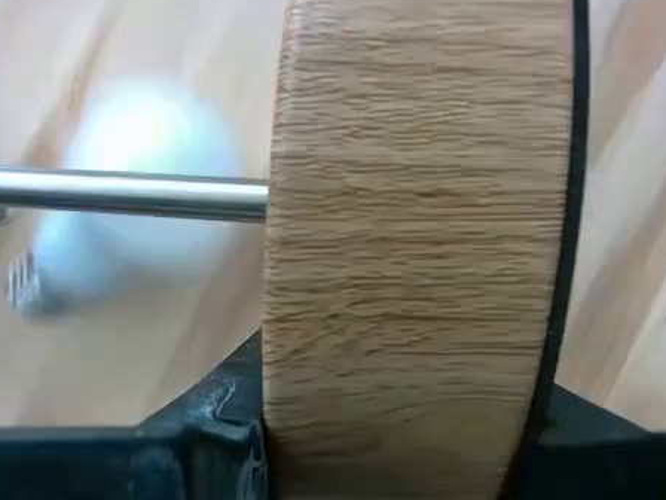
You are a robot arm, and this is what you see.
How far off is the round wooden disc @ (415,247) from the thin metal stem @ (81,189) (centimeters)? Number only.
10.5
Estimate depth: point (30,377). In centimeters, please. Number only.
19.7
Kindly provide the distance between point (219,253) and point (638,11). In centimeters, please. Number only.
22.9
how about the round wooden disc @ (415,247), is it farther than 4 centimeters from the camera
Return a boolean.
true
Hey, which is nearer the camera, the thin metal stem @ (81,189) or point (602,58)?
thin metal stem @ (81,189)
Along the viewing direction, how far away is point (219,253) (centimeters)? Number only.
20.7
